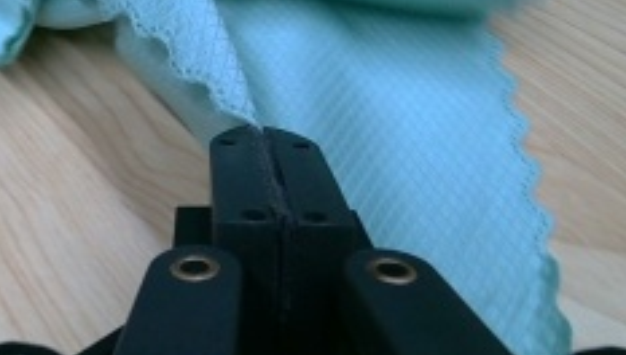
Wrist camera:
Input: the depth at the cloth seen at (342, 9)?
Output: 16.8 cm
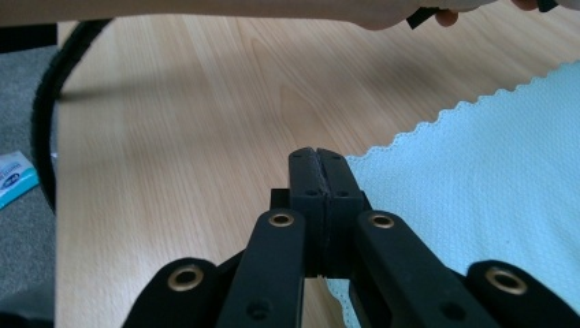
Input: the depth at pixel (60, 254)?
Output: 13.5 cm
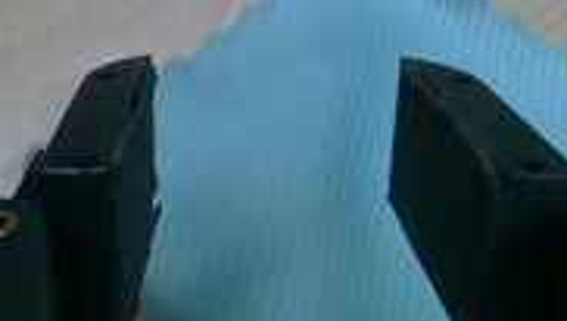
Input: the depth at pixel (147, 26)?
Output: 17.1 cm
